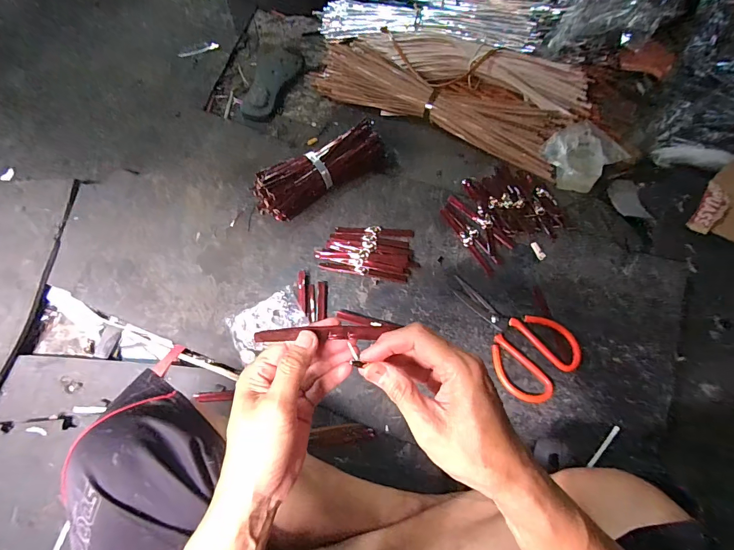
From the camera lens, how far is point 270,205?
2.181 ft

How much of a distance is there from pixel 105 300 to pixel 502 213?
698 millimetres

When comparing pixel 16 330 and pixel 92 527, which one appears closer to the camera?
pixel 92 527

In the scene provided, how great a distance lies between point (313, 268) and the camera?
645mm

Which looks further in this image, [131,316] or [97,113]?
[97,113]

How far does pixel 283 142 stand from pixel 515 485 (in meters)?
0.72

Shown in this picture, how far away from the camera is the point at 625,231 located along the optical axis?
66.7 centimetres

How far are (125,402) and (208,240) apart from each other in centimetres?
34.8

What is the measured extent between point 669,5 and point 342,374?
865 millimetres

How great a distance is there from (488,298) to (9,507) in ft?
2.45

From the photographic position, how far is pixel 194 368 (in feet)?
2.00

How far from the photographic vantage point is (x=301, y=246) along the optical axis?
67.6 cm

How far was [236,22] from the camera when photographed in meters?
0.95

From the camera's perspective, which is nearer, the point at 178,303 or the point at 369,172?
the point at 178,303

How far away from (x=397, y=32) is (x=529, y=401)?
0.80 metres

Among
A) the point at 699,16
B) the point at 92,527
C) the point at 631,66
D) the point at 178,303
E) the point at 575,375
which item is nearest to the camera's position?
the point at 92,527

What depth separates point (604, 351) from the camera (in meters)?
0.57

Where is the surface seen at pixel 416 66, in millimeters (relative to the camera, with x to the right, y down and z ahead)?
(104, -439, 791)

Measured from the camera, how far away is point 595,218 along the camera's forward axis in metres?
0.68

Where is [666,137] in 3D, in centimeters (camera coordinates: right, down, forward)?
(56.2, -25.8, 70.5)

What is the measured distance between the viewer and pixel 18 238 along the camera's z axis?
2.292 ft

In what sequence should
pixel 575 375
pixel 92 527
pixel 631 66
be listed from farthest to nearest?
pixel 631 66 > pixel 575 375 > pixel 92 527

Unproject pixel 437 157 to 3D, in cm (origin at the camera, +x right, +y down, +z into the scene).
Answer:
(13.9, -23.4, 74.4)
